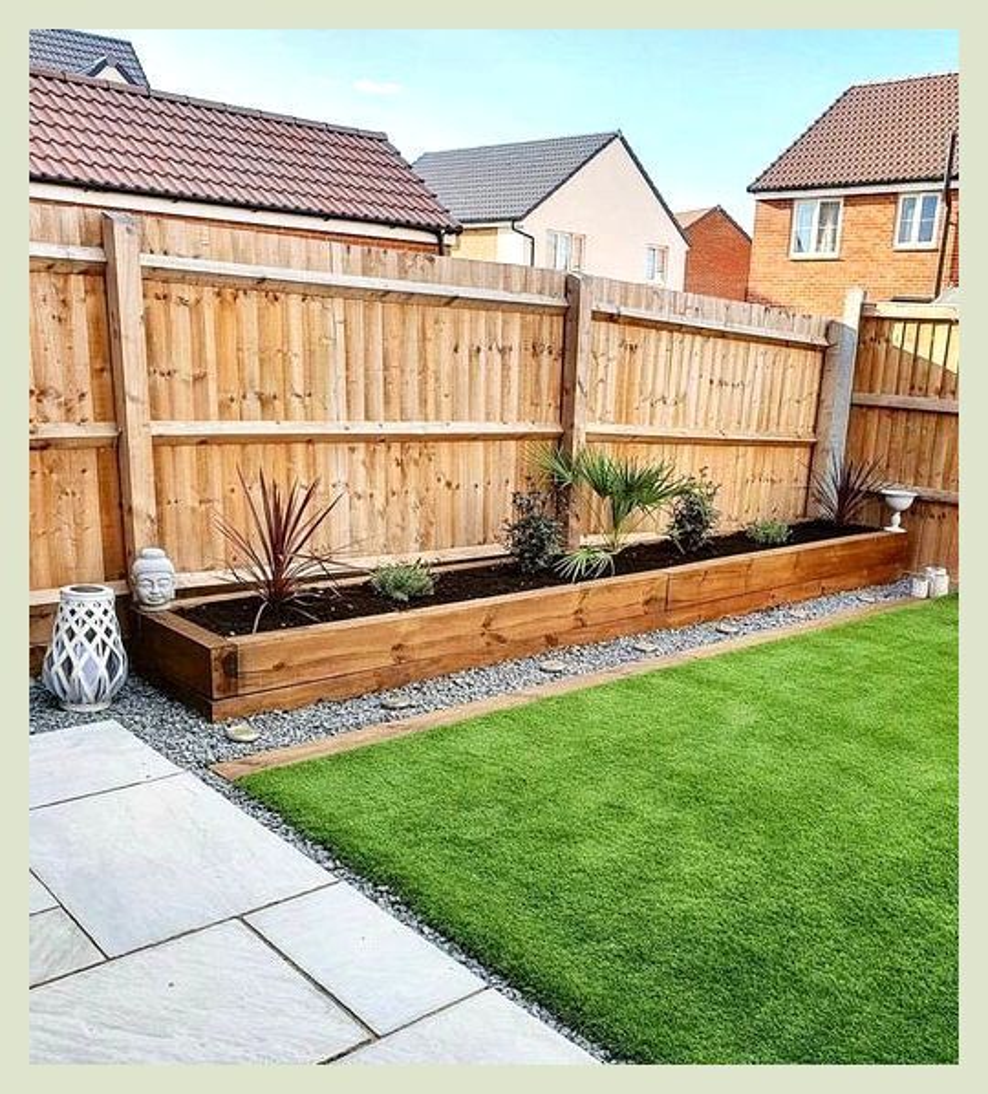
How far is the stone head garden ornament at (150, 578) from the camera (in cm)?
439.5
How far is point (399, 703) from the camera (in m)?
4.316
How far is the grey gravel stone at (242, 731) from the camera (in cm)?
385.9
